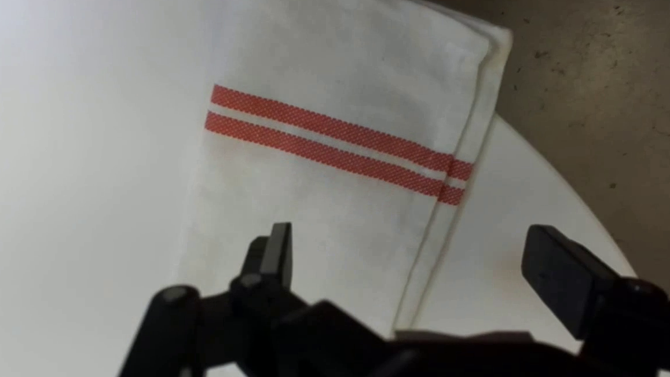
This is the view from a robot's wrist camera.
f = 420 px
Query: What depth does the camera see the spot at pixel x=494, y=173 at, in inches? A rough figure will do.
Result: That's 9 in.
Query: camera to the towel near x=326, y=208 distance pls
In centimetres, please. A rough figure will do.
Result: Close to 23 cm.
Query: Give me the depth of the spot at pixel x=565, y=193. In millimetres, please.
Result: The spot at pixel x=565, y=193 sits about 233 mm away.
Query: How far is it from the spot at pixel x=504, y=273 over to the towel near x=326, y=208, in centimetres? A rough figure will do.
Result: I get 11 cm.
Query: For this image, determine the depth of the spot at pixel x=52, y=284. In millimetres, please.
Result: About 248 mm.
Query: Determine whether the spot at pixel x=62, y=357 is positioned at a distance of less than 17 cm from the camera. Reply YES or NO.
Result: NO
